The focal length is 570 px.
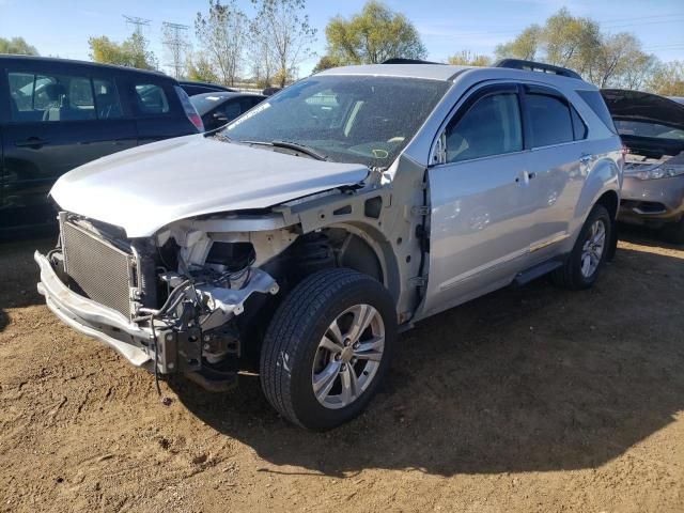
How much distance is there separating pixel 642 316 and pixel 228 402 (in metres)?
3.70

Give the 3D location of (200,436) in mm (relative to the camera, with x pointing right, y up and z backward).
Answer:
(-730, -928, -2928)

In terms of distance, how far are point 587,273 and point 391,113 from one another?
2.95 m

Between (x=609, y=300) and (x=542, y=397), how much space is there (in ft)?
7.19

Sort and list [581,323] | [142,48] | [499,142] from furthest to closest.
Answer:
[142,48] > [581,323] > [499,142]

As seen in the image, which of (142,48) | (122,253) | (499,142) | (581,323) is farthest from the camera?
(142,48)

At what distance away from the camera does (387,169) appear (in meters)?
3.16

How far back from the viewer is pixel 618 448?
306 cm

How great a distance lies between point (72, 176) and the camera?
3.31 metres

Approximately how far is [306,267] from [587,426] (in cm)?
184

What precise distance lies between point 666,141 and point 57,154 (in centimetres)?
728

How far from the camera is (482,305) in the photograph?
4.95 m

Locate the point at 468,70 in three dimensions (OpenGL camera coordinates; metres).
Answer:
(0.86, 1.26, -3.85)

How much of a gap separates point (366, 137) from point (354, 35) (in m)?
57.7

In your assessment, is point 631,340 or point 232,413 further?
point 631,340

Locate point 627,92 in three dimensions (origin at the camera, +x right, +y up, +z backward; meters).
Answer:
(3.88, 2.22, -7.70)

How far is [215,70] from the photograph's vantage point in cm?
4022

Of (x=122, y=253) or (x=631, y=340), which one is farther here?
(x=631, y=340)

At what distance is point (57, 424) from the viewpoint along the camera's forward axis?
2963 mm

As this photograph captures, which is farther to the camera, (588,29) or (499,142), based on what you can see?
(588,29)

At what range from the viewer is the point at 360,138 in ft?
11.4

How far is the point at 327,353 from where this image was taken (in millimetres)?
2934

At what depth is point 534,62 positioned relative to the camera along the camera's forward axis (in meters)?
5.27
